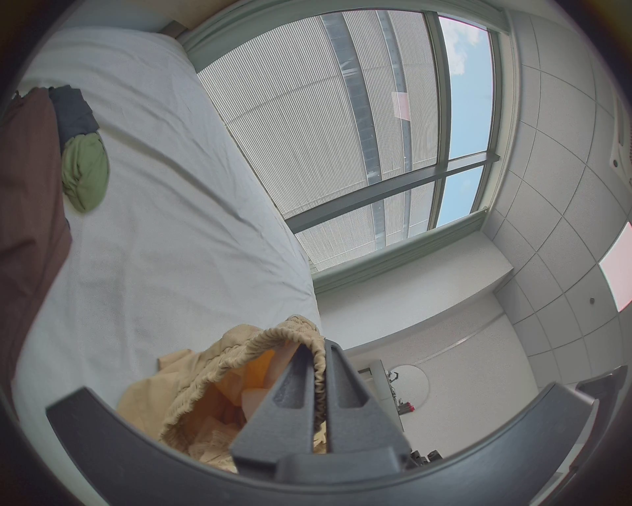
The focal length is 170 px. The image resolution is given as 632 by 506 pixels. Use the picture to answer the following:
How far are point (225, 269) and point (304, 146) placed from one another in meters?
1.04

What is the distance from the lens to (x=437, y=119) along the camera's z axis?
1023 millimetres

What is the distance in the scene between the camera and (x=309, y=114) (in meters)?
0.93

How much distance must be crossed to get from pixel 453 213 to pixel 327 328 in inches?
86.01

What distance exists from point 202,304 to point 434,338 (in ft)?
8.93

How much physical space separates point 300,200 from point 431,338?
2.46 meters

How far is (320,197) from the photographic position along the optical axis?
1449 mm

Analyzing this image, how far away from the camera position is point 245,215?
0.71m

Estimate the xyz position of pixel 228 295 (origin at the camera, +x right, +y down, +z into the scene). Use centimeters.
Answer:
(-24.1, 11.8, 43.2)

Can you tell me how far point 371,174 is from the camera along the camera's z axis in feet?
4.50

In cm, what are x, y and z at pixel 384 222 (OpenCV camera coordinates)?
(72.4, -31.8, 168.4)

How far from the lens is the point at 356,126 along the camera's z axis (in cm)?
103.8

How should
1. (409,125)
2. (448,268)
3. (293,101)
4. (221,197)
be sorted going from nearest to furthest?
(221,197)
(293,101)
(409,125)
(448,268)

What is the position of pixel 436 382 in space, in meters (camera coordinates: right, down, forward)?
(1.612, 1.734, 1.608)

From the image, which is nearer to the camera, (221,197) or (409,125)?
(221,197)

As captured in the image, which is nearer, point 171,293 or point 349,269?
point 171,293

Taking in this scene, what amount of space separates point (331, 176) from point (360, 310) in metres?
1.52

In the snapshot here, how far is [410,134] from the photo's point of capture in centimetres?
112.4

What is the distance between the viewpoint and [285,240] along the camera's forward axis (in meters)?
1.18

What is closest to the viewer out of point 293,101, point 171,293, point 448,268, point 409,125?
point 171,293

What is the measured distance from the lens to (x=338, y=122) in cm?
100.7

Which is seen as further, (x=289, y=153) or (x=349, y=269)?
(x=349, y=269)

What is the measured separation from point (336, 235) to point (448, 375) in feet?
7.96
